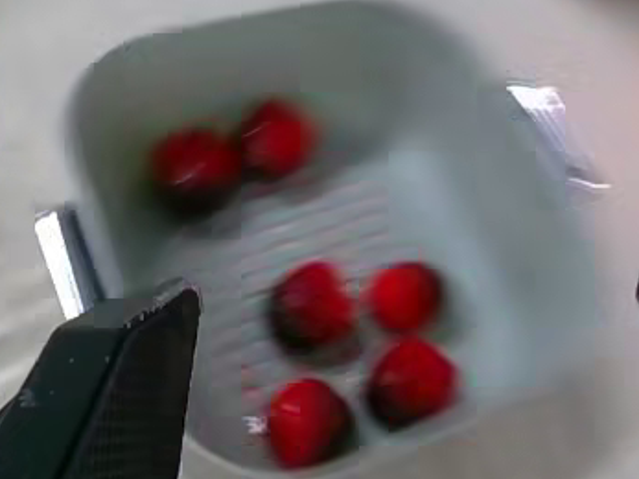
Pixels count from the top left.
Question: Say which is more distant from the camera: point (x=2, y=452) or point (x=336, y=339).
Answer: point (x=336, y=339)

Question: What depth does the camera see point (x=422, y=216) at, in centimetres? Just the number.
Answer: 26.2

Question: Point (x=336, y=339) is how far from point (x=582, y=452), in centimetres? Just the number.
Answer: 9.1

